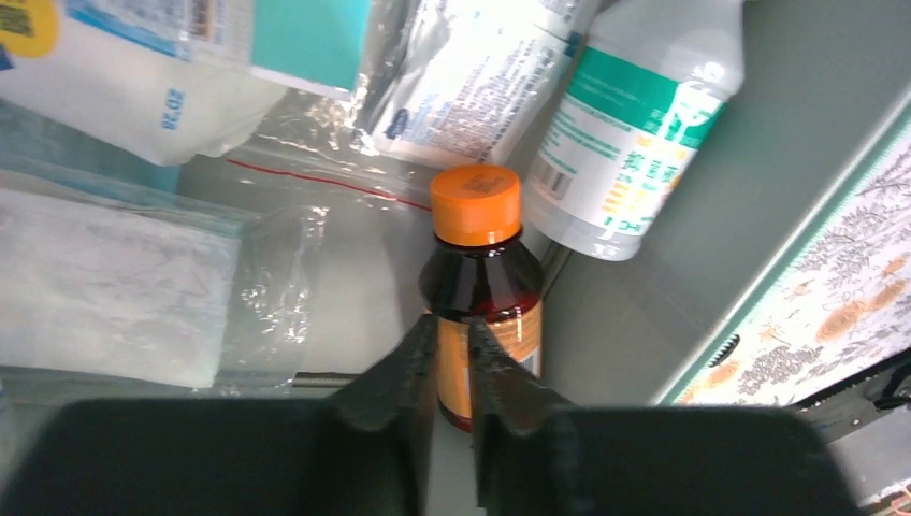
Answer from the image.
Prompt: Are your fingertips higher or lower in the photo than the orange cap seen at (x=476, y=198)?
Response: Lower.

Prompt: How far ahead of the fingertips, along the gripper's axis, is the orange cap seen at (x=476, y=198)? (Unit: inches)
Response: 0.7

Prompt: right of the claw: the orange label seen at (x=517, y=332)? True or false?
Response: True.

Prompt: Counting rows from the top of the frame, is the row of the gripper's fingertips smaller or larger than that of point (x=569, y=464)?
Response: Smaller.

